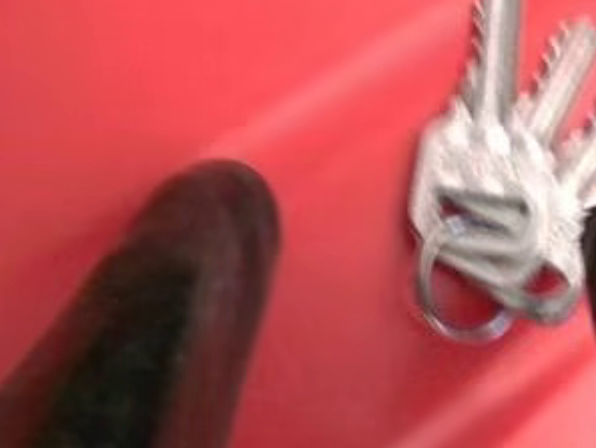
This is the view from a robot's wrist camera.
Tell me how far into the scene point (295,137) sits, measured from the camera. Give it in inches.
Roughly 4.5 in
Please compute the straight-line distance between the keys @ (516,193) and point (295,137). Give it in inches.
Roughly 1.3 in
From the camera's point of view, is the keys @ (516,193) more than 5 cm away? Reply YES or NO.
YES
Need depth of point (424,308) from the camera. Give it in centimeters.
Roughly 11.5 cm
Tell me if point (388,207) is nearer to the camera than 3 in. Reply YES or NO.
NO
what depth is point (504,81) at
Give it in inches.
Roughly 4.9 in
